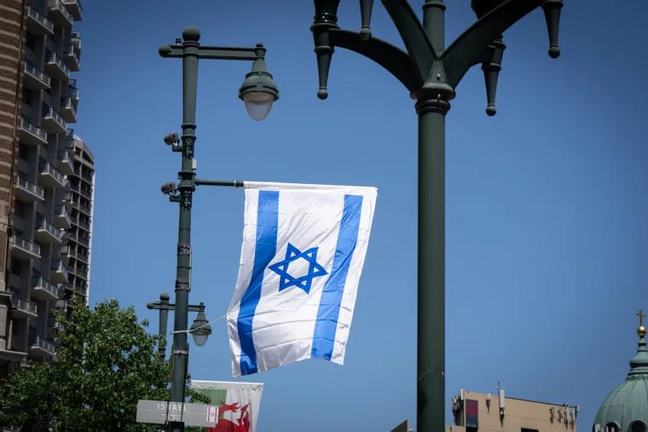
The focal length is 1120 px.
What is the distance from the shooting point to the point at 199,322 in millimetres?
28078

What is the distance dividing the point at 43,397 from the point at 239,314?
3257 cm

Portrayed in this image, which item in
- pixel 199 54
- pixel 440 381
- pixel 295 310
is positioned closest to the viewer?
pixel 440 381

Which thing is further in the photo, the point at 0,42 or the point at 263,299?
the point at 0,42

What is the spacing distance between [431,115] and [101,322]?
34.8 metres

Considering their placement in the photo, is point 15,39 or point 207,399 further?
point 15,39

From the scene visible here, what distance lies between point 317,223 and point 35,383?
3261 centimetres

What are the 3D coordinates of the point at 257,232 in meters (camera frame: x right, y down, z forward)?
(-0.90, 0.22, 15.10)

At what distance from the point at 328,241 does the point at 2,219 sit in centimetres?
5470

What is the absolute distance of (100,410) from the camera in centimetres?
4050

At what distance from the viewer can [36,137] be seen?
7788 cm

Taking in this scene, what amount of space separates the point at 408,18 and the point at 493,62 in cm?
149

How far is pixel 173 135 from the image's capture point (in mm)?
17656

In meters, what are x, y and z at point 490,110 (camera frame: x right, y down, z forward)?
(1.59, -1.01, 10.69)

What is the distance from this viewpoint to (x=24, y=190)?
76812 mm

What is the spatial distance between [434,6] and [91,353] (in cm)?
3443

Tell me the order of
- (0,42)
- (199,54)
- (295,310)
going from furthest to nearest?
(0,42), (199,54), (295,310)

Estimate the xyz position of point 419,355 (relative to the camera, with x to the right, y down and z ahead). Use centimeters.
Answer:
(78, 115, 926)

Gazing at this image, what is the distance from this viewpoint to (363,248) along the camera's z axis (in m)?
15.0

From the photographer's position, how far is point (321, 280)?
47.6 ft

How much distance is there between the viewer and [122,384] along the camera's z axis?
133 feet

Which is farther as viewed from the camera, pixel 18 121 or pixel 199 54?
pixel 18 121

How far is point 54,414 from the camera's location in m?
43.1
